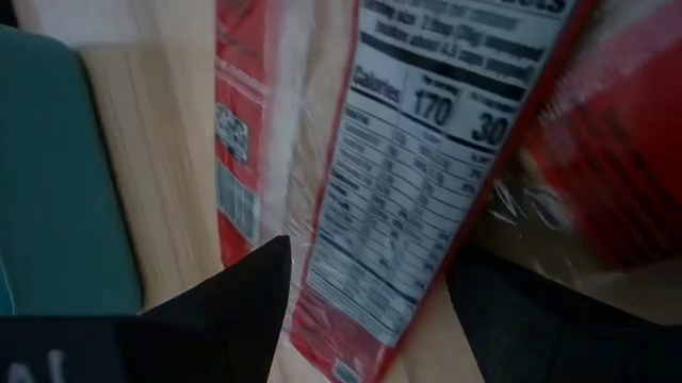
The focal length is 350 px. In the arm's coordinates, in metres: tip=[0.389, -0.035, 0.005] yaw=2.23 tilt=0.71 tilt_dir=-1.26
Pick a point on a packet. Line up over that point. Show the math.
Packet: pixel (417, 182)
Going straight down, the gripper lands at: (378, 254)
Gap right in the picture ≈ 0.015 m
Gap up in the picture ≈ 0.025 m
Picture right, in the arm's axes = (cos(yaw), sin(yaw)) = (cos(2.23), sin(2.23)) = (-0.612, 0.790)
Picture up, in the arm's axes = (-sin(yaw), cos(yaw)) = (-0.790, -0.612)
Move = gap right * picture right + gap up * picture up = 0.015 * (-0.612, 0.790) + 0.025 * (-0.790, -0.612) = (-0.029, -0.003) m
New position = tip + move = (0.389, -0.035) + (-0.029, -0.003) = (0.360, -0.038) m
Length of the move = sqrt((-0.029)^2 + (-0.003)^2) = 0.029 m
Lined up already (within 0.02 m)? 0.029 >= 0.02, so no
